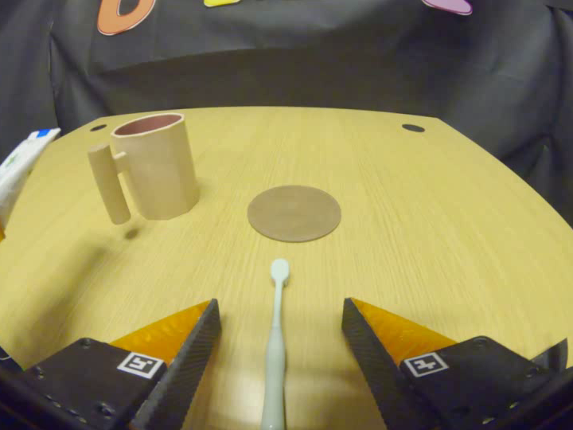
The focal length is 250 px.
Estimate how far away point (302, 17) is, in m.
0.469
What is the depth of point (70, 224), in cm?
22.0
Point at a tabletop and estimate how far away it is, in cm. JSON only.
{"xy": [450, 230], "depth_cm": 21.2}
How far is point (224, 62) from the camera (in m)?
0.570
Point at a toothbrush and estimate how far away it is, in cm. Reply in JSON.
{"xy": [274, 366], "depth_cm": 10.7}
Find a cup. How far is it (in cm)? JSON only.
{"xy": [156, 166], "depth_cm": 19.6}
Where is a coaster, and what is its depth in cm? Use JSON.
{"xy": [294, 212], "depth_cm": 24.7}
